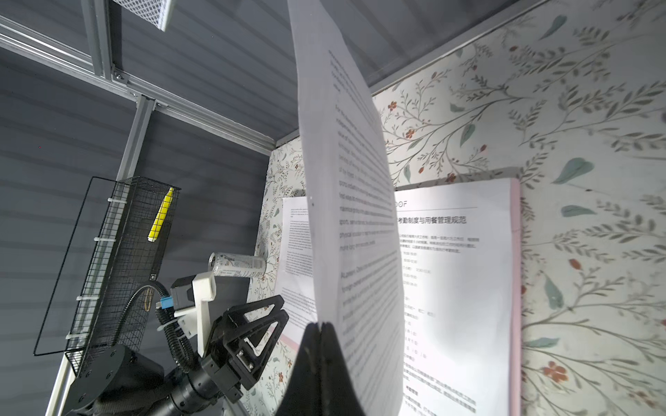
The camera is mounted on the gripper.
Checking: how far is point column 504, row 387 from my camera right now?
23.8 centimetres

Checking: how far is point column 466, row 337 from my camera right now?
27.2 centimetres

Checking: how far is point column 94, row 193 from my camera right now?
55.7 centimetres

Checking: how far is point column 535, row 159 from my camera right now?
26.0 centimetres

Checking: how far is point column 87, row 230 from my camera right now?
54.4 centimetres

